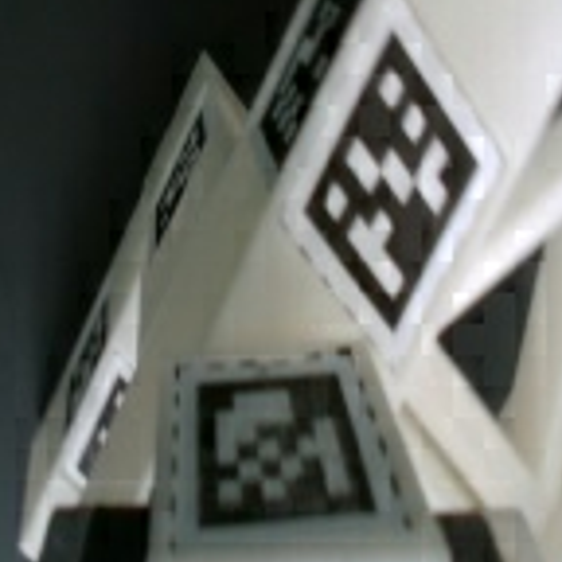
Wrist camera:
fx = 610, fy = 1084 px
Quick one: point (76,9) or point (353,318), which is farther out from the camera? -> Point (76,9).
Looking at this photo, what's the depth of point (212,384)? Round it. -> Around 8 cm.
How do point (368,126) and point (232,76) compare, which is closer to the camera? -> Point (368,126).
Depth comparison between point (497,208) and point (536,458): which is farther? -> Point (536,458).
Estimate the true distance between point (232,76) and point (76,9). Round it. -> Around 5 cm.
